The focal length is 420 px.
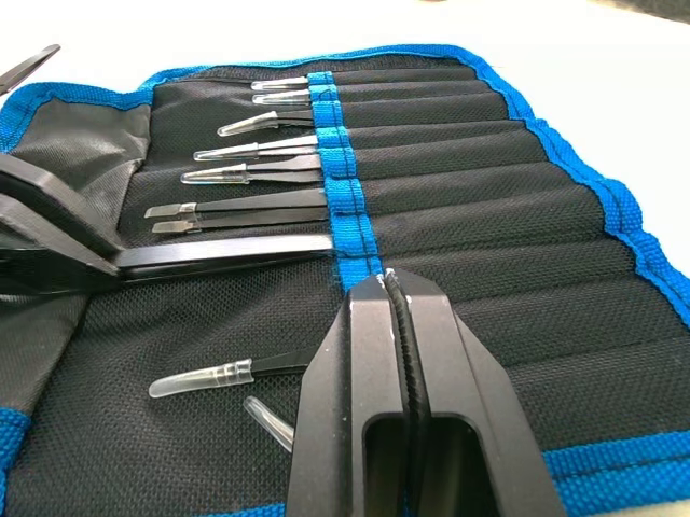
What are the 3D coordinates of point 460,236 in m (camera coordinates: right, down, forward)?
(0.038, -0.007, 0.139)

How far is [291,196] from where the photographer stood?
0.513ft

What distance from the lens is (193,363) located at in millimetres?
113

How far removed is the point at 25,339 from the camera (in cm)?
12.0

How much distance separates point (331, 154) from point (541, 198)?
0.263ft

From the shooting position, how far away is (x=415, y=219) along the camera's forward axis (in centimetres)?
14.4

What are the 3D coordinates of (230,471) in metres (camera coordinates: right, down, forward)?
(-0.026, 0.049, 0.096)

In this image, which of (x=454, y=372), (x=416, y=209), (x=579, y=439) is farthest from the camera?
(x=416, y=209)

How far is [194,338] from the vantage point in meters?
0.119

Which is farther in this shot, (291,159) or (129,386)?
(291,159)

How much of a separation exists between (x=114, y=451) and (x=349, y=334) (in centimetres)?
7.1

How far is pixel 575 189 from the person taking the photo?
5.90 inches

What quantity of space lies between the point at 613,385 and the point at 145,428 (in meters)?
0.114

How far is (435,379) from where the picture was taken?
0.062 meters

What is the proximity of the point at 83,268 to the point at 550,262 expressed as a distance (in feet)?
0.459

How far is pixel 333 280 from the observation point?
130 mm

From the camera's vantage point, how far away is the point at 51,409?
10.8 cm

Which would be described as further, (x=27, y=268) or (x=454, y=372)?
(x=27, y=268)

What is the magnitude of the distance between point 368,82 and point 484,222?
118 mm

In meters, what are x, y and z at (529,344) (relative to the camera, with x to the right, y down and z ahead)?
(0.048, 0.023, 0.111)

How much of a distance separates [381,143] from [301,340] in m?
0.099

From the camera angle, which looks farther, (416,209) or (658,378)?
(416,209)

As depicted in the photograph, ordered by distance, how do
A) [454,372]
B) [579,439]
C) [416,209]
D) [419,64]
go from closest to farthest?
[454,372], [579,439], [416,209], [419,64]
